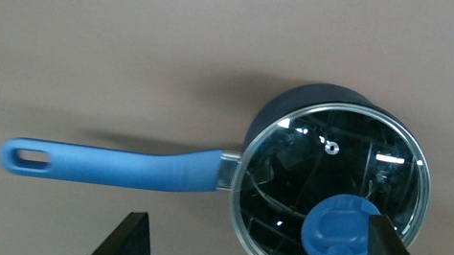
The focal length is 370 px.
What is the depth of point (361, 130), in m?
0.301
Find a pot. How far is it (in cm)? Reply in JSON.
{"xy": [329, 182], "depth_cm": 30.5}
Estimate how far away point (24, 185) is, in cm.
38.4
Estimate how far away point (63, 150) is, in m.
0.279
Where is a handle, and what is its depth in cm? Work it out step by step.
Location: (108, 165)
Edges: (117, 186), (119, 150)
Span in the image = sqrt((119 - 117)^2 + (186 - 150)^2) = 36 px
Actual span ≈ 2.9 cm
Distance from the camera = focal length * actual span / span in the image = 370 * 2.9 / 36 = 29.8 cm
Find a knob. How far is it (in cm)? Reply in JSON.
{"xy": [337, 228], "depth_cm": 26.2}
